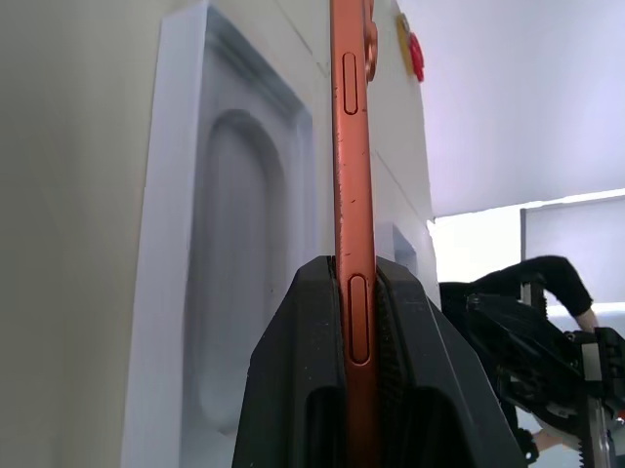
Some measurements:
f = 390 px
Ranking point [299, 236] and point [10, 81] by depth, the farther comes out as point [299, 236].
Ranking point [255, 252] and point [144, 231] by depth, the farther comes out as point [255, 252].
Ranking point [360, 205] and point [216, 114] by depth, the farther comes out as point [216, 114].
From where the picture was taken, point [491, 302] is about 17.5 cm away.
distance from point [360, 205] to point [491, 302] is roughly 12.2 cm
